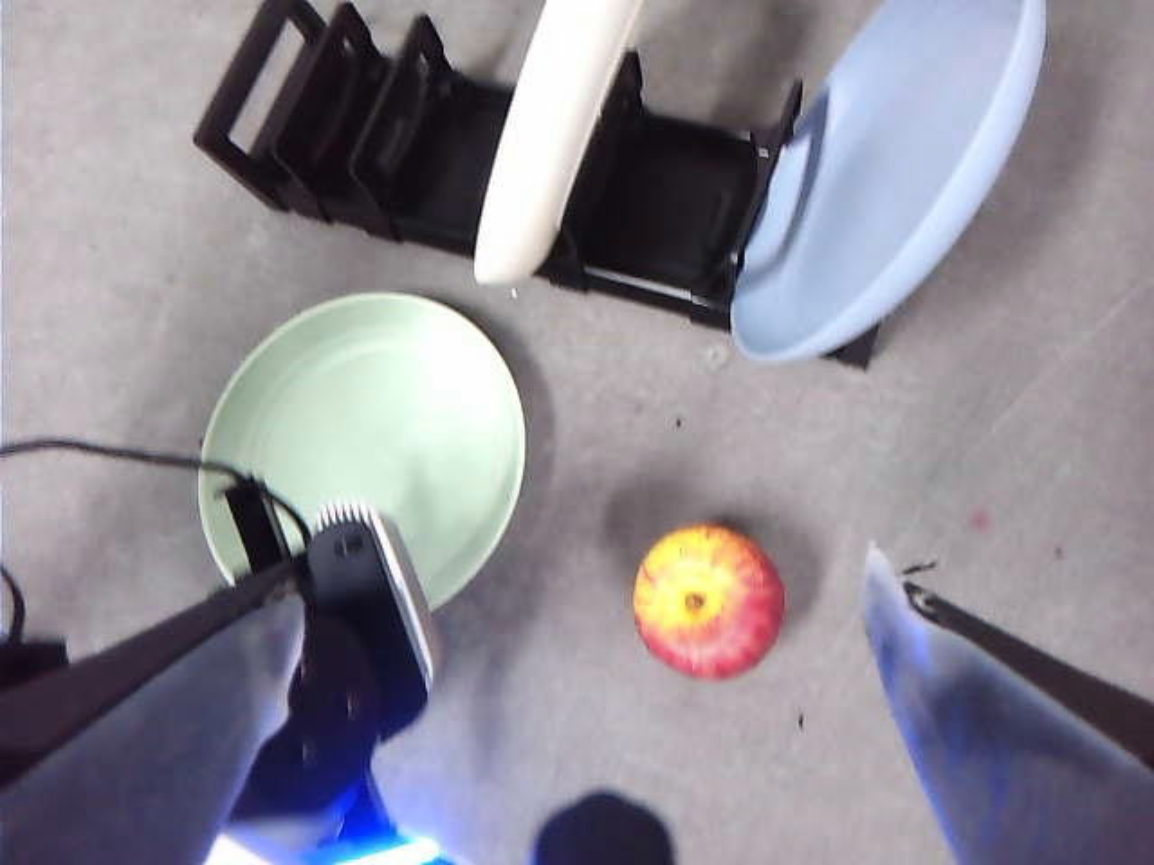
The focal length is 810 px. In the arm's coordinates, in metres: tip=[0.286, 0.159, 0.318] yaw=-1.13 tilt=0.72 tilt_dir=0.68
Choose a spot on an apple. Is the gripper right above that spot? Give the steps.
Apple: pixel (711, 600)
Spot straight below the gripper: (704, 667)
Gap right in the picture ≈ 0.007 m
Gap up in the picture ≈ 0.025 m
Picture right, in the arm's axes = (cos(yaw), sin(yaw)) = (cos(-1.13), sin(-1.13)) = (0.427, -0.904)
Picture up, in the arm's axes = (-sin(yaw), cos(yaw)) = (0.904, 0.427)
Move = gap right · picture right + gap up · picture up = 0.007 · (0.427, -0.904) + 0.025 · (0.904, 0.427) = (0.026, 0.004) m
New position = tip + move = (0.286, 0.159) + (0.026, 0.004) = (0.312, 0.163) m
Length of the move = √(0.026² + 0.004²) = 0.026 m
Lined up (within 0.02 m)? 0.026 ≥ 0.02, so no
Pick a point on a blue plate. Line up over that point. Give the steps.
Blue plate: pixel (904, 172)
Spot straight below the gripper: (704, 667)
Gap right in the picture ≈ 0.098 m
Gap up in the picture ≈ 0.198 m
Picture right, in the arm's axes = (cos(yaw), sin(yaw)) = (cos(-1.13), sin(-1.13)) = (0.427, -0.904)
Picture up, in the arm's axes = (-sin(yaw), cos(yaw)) = (0.904, 0.427)
Move = gap right · picture right + gap up · picture up = 0.098 · (0.427, -0.904) + 0.198 · (0.904, 0.427) = (0.221, -0.004) m
New position = tip + move = (0.286, 0.159) + (0.221, -0.004) = (0.507, 0.155) m
Length of the move = √(0.221² + (-0.004)²) = 0.221 m
Lined up already (within 0.02 m)? 0.221 ≥ 0.02, so no
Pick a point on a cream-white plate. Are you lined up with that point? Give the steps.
Cream-white plate: pixel (550, 125)
Spot straight below the gripper: (704, 667)
Gap right in the picture ≈ -0.042 m
Gap up in the picture ≈ 0.194 m
Picture right, in the arm's axes = (cos(yaw), sin(yaw)) = (cos(-1.13), sin(-1.13)) = (0.427, -0.904)
Picture up, in the arm's axes = (-sin(yaw), cos(yaw)) = (0.904, 0.427)
Move = gap right · picture right + gap up · picture up = -0.042 · (0.427, -0.904) + 0.194 · (0.904, 0.427) = (0.157, 0.121) m
New position = tip + move = (0.286, 0.159) + (0.157, 0.121) = (0.443, 0.280) m
Length of the move = √(0.157² + 0.121²) = 0.198 m
Lined up (within 0.02 m)? 0.198 ≥ 0.02, so no
